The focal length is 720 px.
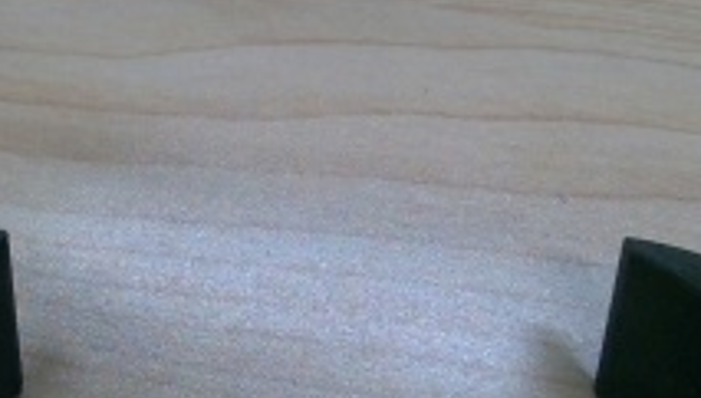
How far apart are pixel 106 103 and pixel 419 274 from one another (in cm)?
4.0

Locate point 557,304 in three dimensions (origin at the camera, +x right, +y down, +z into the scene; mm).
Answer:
(21, 11, 76)

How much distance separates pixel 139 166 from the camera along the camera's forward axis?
0.251 ft

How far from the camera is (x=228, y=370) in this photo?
0.220ft

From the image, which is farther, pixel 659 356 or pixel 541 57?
pixel 541 57

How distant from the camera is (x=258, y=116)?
0.269 feet

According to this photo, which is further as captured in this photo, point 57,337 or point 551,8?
point 551,8

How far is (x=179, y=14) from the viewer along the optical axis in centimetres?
8.8

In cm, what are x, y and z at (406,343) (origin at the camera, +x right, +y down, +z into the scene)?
(0.5, 1.4, 7.1)

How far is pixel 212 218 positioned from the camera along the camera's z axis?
7.5 centimetres

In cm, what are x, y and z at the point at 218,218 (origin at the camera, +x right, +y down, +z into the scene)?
(-1.4, 0.2, 7.5)

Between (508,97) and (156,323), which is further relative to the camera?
(508,97)

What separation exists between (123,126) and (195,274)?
2.0 cm

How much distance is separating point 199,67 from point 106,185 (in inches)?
0.75

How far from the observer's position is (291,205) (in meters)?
0.077

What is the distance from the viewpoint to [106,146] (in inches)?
3.03

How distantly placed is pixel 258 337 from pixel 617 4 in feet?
0.214

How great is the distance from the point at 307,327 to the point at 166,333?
14 millimetres

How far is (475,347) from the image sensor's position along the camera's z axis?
0.237ft

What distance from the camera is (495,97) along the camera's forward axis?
0.291 ft
